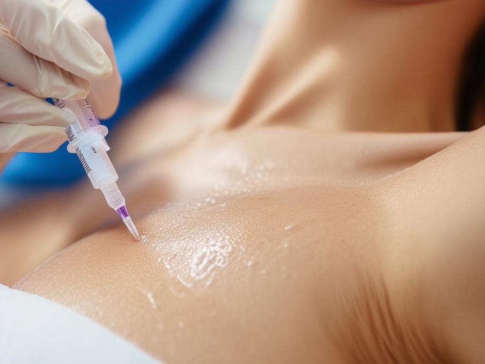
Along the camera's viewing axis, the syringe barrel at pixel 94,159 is 32 cm out.
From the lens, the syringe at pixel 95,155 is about 32 cm away.
